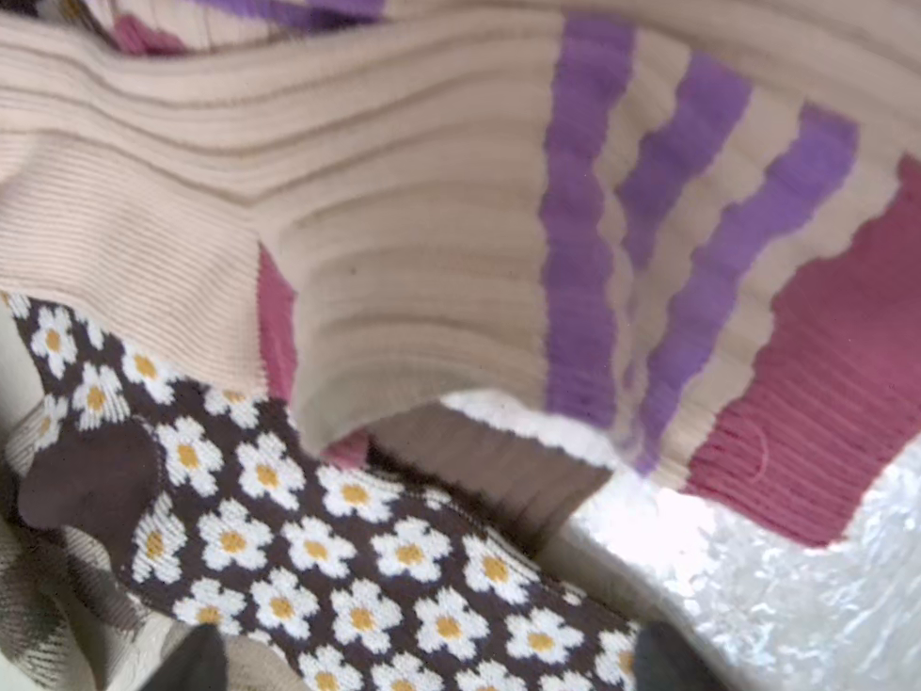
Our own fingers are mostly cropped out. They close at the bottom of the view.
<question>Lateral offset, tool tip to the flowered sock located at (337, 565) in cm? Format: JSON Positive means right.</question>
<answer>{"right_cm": -2.7}</answer>
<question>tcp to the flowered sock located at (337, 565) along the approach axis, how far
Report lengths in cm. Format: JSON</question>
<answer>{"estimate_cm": 6.6}</answer>
